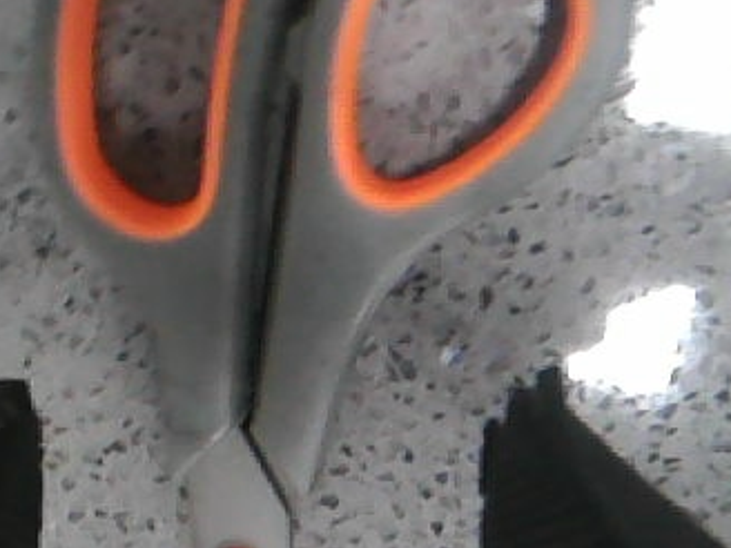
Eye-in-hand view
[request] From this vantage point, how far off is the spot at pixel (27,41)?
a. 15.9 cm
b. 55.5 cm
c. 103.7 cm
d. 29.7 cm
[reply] a
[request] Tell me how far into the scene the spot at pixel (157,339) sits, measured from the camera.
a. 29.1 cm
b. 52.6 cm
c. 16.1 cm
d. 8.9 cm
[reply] c
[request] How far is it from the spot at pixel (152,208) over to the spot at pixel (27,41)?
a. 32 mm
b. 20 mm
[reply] a
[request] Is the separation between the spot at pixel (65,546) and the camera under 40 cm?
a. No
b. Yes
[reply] b
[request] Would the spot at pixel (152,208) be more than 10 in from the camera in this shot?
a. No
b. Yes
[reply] a
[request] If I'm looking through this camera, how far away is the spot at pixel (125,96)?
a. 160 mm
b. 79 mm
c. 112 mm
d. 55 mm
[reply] a
